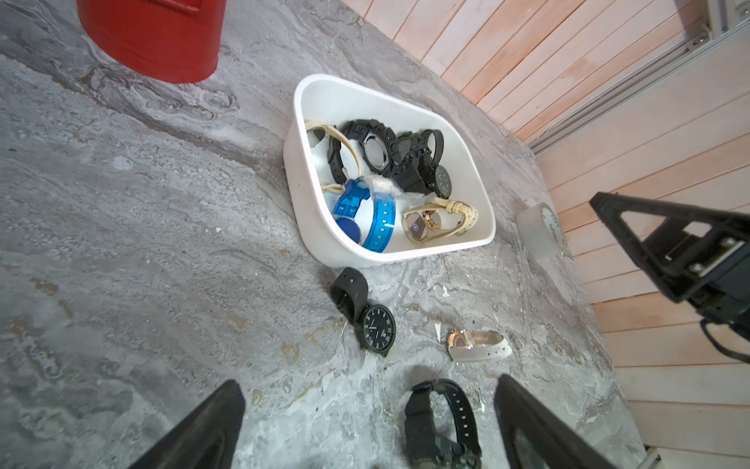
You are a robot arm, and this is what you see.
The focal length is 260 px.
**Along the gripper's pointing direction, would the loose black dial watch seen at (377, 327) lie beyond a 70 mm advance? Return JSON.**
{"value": true}

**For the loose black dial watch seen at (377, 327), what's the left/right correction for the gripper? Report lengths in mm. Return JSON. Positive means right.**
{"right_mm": 8}

